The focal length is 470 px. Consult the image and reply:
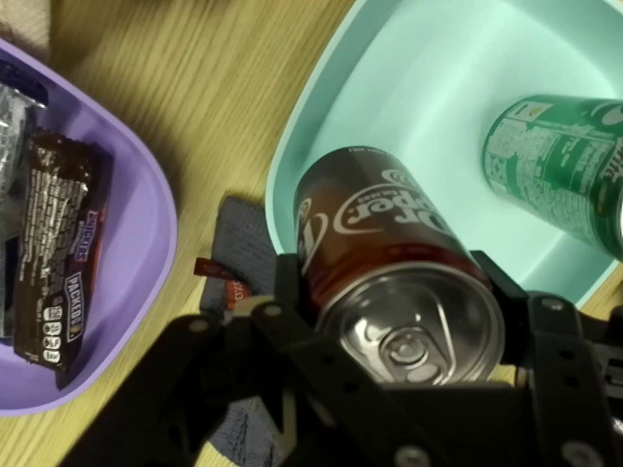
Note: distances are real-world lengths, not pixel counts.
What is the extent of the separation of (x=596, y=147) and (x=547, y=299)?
0.070 meters

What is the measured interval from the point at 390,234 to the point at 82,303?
185 mm

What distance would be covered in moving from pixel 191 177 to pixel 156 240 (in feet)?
0.129

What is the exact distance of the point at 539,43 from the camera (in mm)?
238

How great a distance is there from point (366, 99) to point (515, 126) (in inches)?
2.79

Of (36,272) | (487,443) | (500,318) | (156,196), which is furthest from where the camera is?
(156,196)

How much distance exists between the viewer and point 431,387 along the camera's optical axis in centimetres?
9.4

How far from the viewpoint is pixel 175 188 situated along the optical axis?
0.250 metres

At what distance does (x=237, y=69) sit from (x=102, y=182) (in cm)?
8.6

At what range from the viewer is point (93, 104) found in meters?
0.203

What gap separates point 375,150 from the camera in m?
0.203

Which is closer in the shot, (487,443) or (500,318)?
(487,443)

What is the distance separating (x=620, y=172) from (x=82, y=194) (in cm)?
21.3

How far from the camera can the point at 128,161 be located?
9.43 inches

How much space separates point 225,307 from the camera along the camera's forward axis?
0.862 ft

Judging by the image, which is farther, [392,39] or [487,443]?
[392,39]

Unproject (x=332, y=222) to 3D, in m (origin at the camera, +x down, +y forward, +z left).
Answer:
(-0.004, 0.156, -0.007)

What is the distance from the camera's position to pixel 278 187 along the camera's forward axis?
228 millimetres

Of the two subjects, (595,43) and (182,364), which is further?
(595,43)

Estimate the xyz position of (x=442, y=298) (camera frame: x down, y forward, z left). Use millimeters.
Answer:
(17, 128, -35)

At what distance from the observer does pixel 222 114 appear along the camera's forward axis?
239 millimetres

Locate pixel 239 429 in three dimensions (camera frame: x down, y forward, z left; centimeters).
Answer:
(12.0, 29.0, 4.4)

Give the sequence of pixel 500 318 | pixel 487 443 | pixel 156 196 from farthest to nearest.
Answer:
pixel 156 196, pixel 500 318, pixel 487 443
